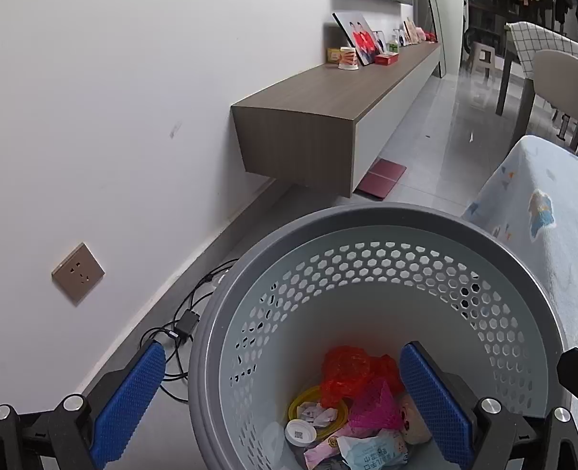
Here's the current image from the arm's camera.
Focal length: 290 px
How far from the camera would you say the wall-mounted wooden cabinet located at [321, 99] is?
26.2 inches
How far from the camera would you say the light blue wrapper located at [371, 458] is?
9.7 inches
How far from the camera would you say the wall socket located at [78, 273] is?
17.2 inches
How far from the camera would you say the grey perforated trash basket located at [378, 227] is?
9.8 inches
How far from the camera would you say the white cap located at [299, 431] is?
12.1 inches
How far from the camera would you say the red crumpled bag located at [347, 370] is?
12.3 inches
